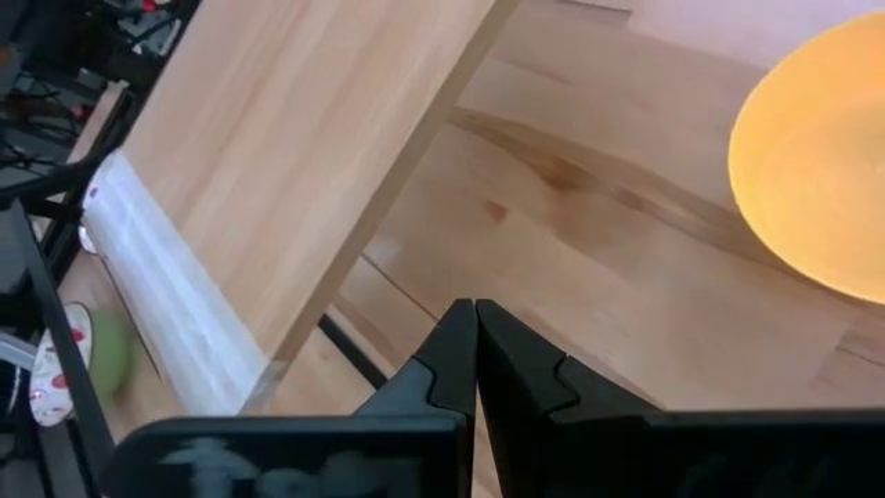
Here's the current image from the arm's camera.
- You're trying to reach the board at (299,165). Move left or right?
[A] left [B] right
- [A]
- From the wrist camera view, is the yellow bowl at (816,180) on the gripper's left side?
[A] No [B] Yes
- [A]
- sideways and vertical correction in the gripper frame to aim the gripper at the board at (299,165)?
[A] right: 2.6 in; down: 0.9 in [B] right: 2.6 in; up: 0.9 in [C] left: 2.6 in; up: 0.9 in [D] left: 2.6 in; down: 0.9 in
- [C]
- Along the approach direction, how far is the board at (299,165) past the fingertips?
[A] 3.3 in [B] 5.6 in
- [A]
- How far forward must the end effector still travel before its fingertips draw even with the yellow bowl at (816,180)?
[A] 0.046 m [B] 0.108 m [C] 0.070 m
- [B]
